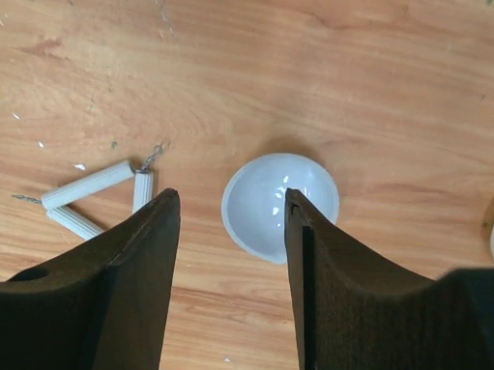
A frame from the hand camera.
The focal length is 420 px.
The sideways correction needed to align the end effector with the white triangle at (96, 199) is 8.8cm to the left.
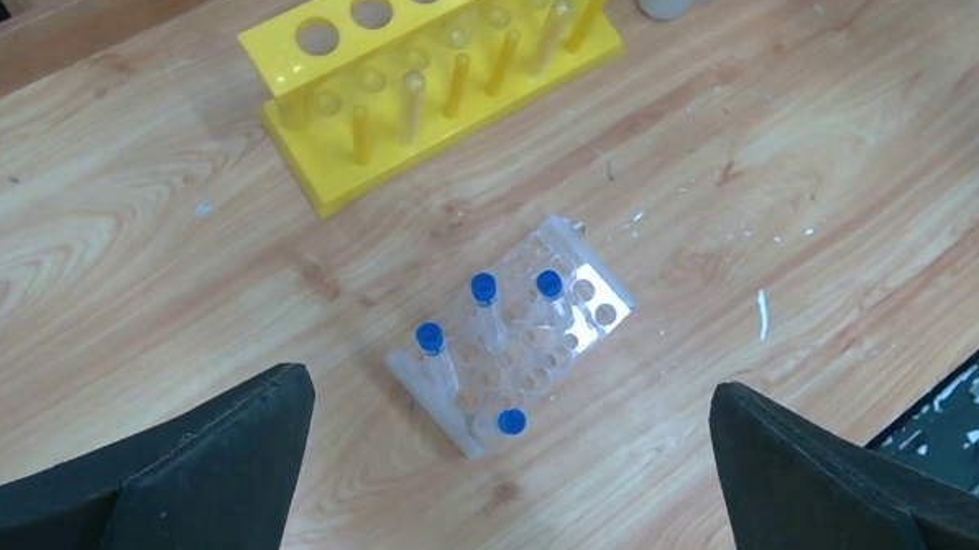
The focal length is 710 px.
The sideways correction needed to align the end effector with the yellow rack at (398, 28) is 6.2cm to the left.
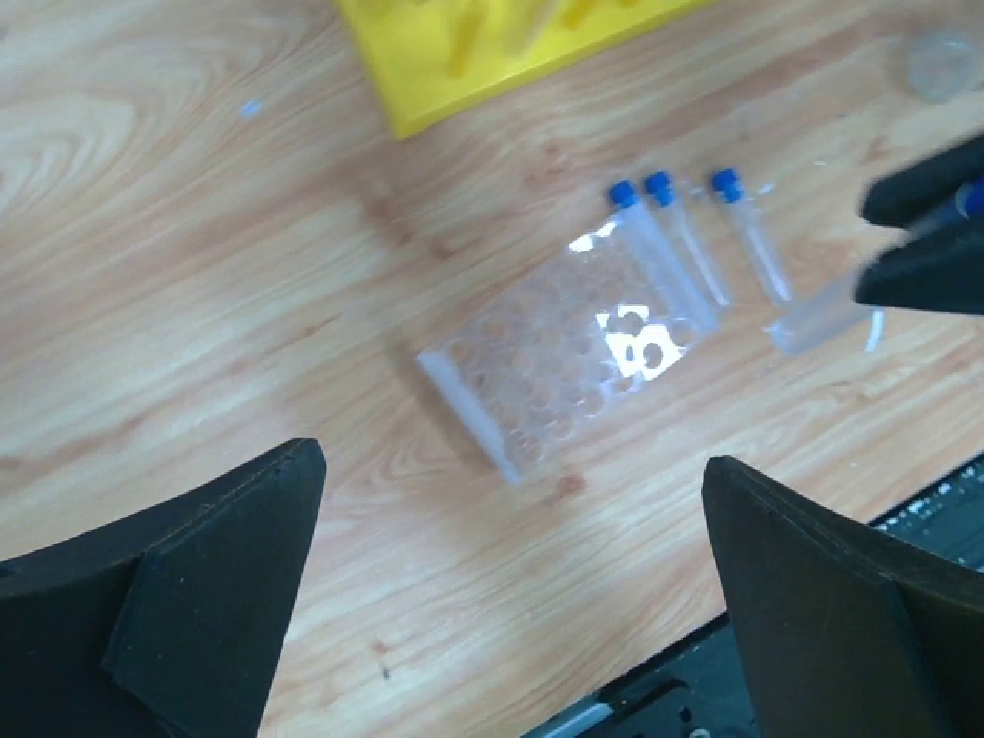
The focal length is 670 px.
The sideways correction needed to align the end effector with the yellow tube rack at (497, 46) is 1.1cm to the left.
